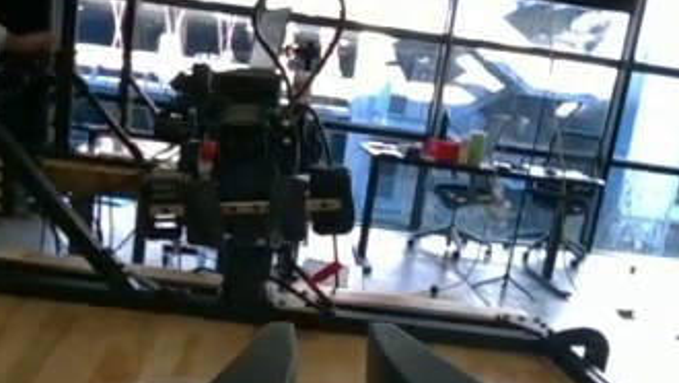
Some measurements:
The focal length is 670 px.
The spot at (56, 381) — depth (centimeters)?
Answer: 53.9 cm
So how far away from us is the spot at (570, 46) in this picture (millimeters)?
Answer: 4731 mm
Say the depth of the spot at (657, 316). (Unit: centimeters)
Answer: 405.5 cm
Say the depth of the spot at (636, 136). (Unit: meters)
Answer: 4.809 m
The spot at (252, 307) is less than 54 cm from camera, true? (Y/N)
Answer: N
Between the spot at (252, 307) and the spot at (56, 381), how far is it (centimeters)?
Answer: 26.4 cm
